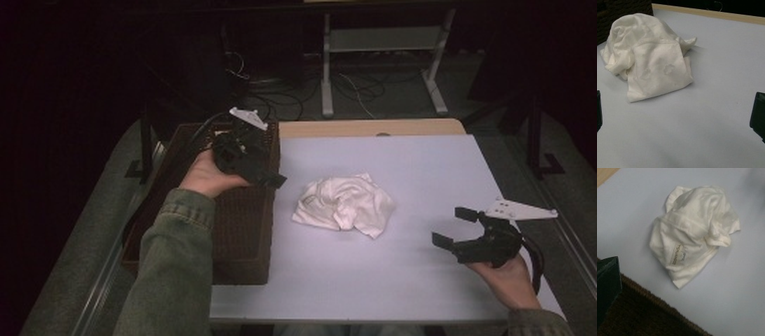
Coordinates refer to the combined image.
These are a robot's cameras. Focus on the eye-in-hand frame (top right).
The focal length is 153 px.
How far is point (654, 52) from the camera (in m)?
0.22
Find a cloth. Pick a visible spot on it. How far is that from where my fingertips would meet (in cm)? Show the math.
Where the fingertips would meet: at (672, 92), depth ≈ 11.2 cm
Cloth: at (649, 55), depth ≈ 22.2 cm
Forward = object depth − fingertip depth = 22.2 − 11.2 = 11.0 cm
Right of the fingertips ≈ -2.5 cm
Down from the fingertips ≈ -4.8 cm
Distance = √(forward² + right² + down²) = √(11.0² + (-2.5)² + (-4.8)²) = 12.3 cm
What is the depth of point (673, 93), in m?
0.24
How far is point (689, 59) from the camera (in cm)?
29.4
